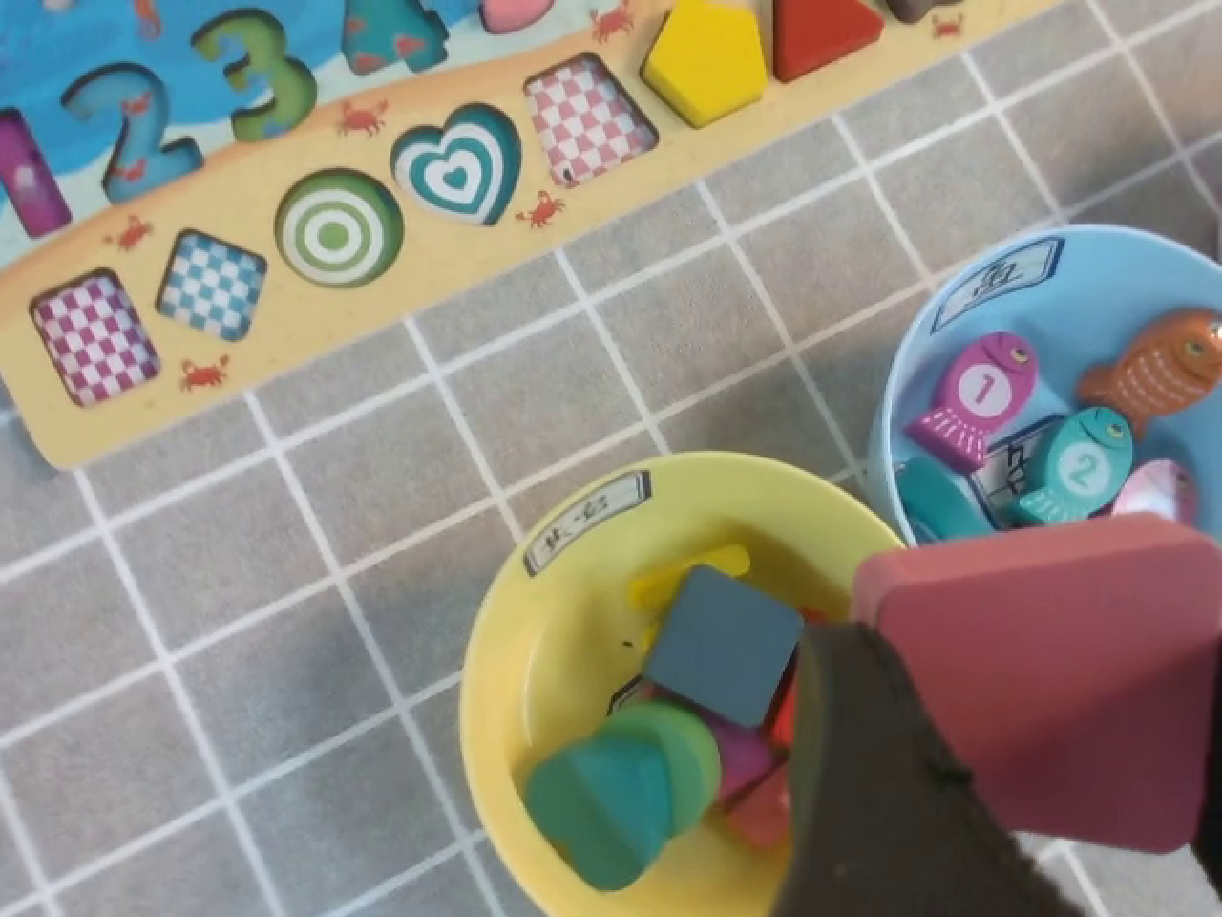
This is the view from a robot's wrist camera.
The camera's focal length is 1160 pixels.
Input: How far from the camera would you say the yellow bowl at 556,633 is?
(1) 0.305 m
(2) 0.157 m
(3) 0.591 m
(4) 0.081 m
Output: 1
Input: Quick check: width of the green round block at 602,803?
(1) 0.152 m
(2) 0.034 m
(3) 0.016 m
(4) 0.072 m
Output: 2
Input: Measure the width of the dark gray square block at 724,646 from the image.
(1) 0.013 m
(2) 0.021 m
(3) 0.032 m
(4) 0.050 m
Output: 3
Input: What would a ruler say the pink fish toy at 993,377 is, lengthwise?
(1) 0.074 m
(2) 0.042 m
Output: 2
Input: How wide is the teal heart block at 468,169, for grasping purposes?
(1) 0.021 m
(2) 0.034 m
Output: 2
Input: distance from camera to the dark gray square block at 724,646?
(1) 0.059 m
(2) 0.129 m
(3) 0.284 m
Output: 3
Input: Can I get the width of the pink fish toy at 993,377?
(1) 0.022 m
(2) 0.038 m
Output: 1
